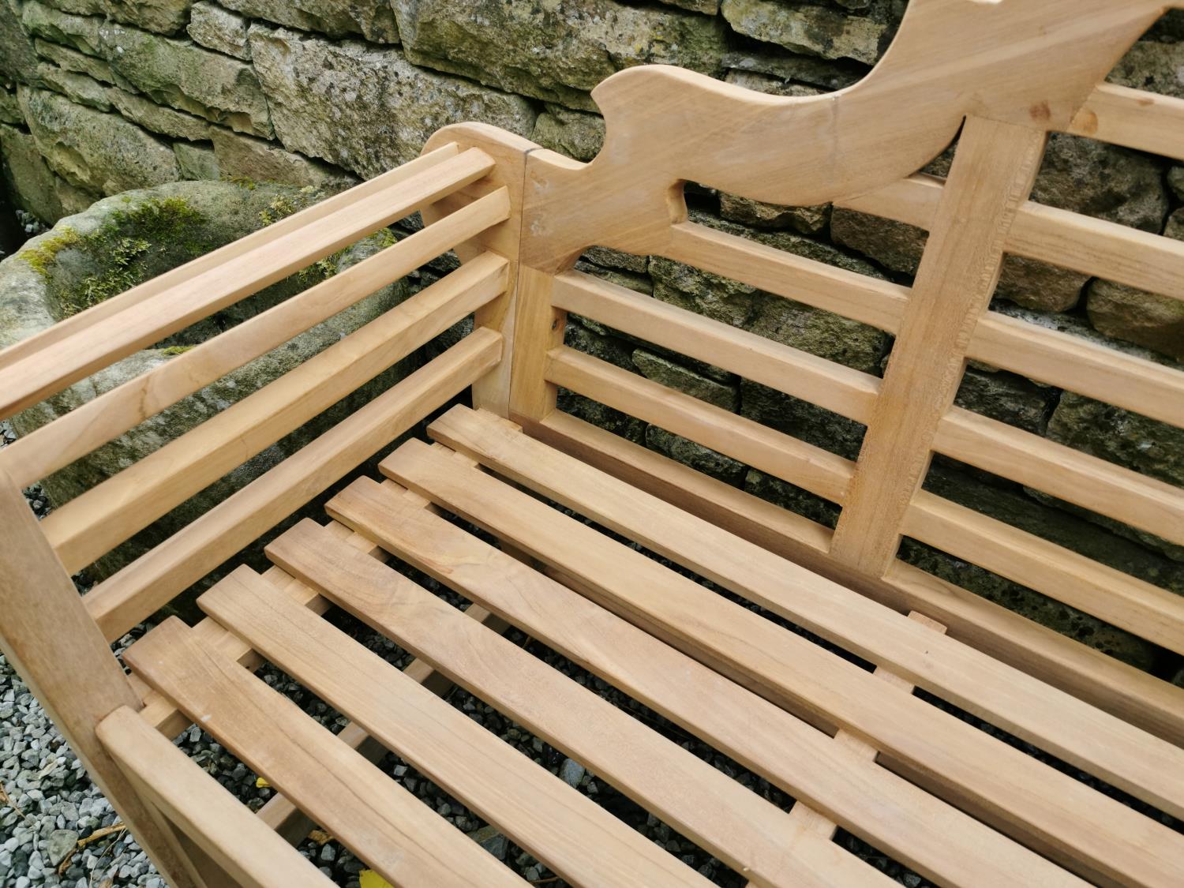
Input: What is the maximum extent of the vertical back slat near (x=938, y=334), in feet? Number only.
Output: 1.3
Input: what is distance between the weathered stone near (x=366, y=101) and the vertical back slat near (x=938, y=334)
Answer in feet. Number only.
Output: 2.6
Input: how wide would u say the vertical back slat near (x=938, y=334) is
Answer in feet. Number only.
Output: 0.2
Input: I want to know how far the weathered stone near (x=366, y=101) is from the camera. Answer in feet. Number only.
Output: 5.1
